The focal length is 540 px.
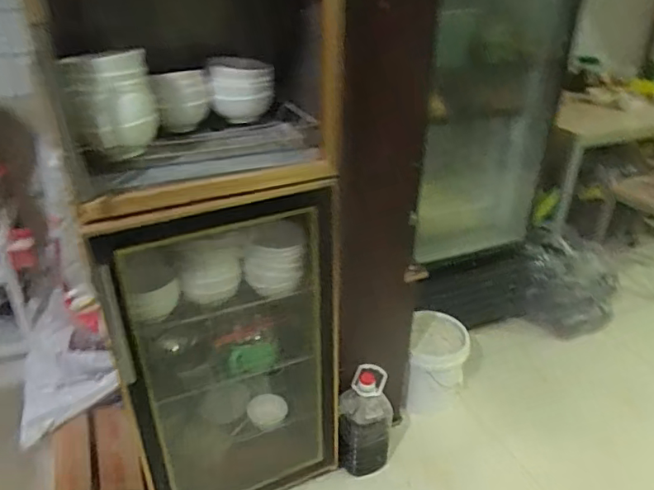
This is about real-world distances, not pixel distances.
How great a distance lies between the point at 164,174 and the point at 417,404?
121.1 centimetres

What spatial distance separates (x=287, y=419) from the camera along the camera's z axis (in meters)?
1.564

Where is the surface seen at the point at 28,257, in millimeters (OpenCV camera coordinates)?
(-1134, 49, 2041)

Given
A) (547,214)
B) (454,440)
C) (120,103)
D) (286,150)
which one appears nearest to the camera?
(120,103)

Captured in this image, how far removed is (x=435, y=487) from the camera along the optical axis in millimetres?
1649

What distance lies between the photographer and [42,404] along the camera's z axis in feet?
5.365

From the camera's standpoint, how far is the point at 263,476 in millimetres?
1559

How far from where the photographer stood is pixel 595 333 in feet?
7.690

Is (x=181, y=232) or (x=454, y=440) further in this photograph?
(x=454, y=440)

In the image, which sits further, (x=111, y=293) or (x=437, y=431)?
(x=437, y=431)

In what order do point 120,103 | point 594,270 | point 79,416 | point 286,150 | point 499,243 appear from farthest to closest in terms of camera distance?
point 594,270 → point 499,243 → point 79,416 → point 286,150 → point 120,103

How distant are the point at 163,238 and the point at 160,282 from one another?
20.6 centimetres

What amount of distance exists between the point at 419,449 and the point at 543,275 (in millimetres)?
923

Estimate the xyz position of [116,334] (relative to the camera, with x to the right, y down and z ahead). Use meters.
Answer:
(-0.411, 0.175, 1.050)

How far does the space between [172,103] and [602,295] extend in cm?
193.6

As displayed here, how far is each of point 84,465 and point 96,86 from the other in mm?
1096

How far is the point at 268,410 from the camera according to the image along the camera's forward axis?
5.153 feet

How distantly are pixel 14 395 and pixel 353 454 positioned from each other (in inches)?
47.24

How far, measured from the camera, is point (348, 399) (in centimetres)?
160.2

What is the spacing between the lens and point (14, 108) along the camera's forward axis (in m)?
1.923

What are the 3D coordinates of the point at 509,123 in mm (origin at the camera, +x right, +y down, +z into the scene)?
(805, -536, 2364)

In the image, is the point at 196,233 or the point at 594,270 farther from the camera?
the point at 594,270

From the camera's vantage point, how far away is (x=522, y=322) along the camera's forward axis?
237.3cm
